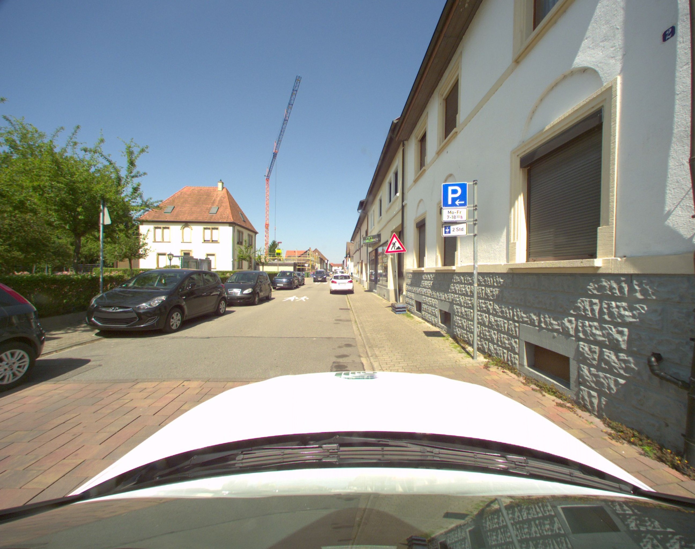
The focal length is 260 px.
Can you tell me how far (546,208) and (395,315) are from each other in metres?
6.20

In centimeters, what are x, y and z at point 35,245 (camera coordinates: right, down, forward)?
(-1659, -140, 1360)

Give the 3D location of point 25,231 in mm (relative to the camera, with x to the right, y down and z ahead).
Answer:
(-18071, -2281, 14387)

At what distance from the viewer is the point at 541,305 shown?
3313 millimetres

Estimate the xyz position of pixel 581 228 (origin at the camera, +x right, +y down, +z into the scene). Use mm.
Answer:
(2624, -503, 2973)

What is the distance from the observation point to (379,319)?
28.1 ft

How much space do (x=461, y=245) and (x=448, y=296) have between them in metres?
1.21

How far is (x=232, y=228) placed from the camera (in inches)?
1357

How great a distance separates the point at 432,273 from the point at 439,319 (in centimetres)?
128

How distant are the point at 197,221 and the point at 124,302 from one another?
1277 inches

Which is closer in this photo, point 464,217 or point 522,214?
point 522,214

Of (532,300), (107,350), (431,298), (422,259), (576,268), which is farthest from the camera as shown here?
(422,259)

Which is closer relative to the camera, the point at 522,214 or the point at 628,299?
the point at 628,299

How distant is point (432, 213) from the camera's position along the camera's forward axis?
24.0 ft

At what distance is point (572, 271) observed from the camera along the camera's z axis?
2.89 metres

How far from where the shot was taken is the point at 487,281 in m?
4.56

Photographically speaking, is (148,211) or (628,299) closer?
(628,299)

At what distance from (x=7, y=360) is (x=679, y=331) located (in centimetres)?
701

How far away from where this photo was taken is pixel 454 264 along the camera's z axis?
595 centimetres

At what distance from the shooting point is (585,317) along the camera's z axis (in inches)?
108

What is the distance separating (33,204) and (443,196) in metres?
10.9

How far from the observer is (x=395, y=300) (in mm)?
13381

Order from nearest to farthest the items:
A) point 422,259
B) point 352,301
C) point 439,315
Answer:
1. point 439,315
2. point 422,259
3. point 352,301
